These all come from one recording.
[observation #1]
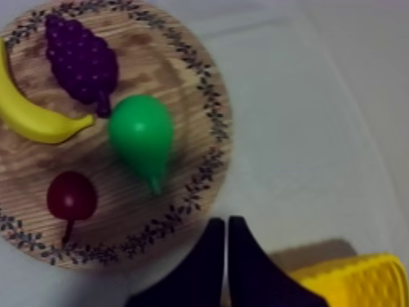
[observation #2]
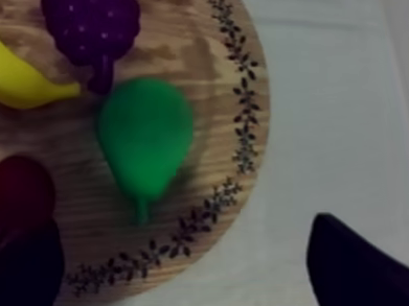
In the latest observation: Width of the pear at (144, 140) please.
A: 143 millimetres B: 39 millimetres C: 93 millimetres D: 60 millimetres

D

